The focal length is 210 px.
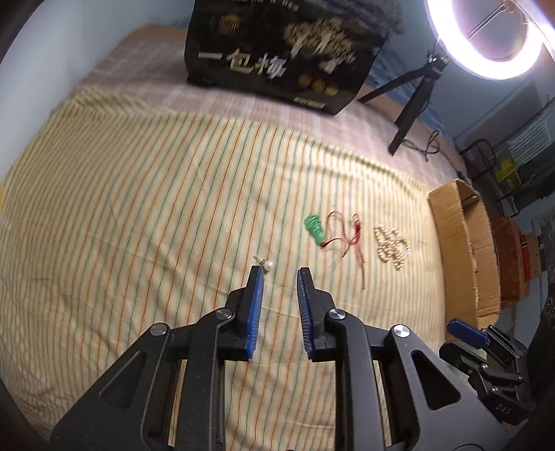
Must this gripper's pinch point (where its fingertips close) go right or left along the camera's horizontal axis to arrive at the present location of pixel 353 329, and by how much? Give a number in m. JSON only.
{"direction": "right", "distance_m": 0.028}

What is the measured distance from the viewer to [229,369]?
13.9cm

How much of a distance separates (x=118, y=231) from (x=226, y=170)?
0.383 feet

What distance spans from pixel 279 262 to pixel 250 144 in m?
0.126

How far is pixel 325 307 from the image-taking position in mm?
85

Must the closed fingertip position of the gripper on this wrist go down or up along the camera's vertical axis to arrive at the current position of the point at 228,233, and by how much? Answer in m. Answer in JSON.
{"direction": "up", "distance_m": 0.022}

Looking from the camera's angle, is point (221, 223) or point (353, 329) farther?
point (221, 223)

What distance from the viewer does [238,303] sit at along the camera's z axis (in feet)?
0.264

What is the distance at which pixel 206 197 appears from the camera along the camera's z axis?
184mm

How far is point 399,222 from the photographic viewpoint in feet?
0.850

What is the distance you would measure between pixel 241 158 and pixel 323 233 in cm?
11.2

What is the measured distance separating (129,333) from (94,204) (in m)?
0.117

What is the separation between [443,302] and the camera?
0.791ft

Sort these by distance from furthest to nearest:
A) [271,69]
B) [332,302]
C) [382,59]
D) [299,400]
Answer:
[382,59], [271,69], [299,400], [332,302]

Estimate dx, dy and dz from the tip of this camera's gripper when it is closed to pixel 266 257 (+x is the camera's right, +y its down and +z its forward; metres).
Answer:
(-0.010, -0.001, 0.053)

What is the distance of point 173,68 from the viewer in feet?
0.764

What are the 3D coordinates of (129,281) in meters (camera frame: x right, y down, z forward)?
(-0.119, 0.050, 0.136)

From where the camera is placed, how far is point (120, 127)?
17.2 centimetres

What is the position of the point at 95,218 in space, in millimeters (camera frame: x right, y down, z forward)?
(-162, 0, 139)

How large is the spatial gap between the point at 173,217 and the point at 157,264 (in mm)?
42

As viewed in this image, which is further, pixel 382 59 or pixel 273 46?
pixel 382 59

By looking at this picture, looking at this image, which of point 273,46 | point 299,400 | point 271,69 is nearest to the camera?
point 299,400

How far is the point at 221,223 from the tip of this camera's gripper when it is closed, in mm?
76

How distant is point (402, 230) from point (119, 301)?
0.326 metres

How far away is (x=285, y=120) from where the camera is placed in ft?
0.840

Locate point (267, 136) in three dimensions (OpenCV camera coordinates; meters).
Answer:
(-0.012, -0.095, 0.232)

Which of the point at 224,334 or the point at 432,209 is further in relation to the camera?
the point at 432,209
